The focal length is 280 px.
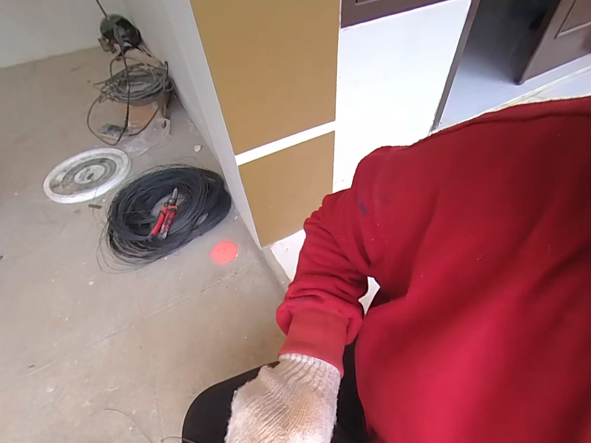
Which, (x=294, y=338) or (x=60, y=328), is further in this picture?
(x=60, y=328)

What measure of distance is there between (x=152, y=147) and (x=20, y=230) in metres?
0.512

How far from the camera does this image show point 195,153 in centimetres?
111.2

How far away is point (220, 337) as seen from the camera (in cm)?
65.8

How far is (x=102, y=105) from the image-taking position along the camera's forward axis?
124.9 centimetres

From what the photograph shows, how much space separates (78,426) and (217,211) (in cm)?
61.0

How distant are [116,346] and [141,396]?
142 mm

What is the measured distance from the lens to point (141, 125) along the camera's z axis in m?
1.179

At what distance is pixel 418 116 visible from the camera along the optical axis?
1.800 meters

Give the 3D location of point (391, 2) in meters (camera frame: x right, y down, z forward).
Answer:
(0.220, -0.500, 0.631)

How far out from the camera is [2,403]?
587 mm

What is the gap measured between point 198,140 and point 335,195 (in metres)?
0.952

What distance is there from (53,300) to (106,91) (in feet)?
2.723

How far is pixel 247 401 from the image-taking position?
229 mm

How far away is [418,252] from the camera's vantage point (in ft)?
0.659

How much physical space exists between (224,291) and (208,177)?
0.438 metres

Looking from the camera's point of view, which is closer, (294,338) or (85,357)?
(294,338)

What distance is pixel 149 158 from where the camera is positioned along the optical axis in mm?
1098

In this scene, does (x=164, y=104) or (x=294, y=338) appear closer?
(x=294, y=338)

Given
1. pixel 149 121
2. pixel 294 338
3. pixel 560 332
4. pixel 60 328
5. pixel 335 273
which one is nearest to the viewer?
pixel 560 332

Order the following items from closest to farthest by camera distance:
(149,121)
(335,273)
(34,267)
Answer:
(335,273), (34,267), (149,121)

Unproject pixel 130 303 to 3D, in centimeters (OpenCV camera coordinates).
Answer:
(-43.4, 21.6, 72.7)

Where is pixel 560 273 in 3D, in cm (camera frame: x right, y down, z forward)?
(13.2, 2.6, 13.7)
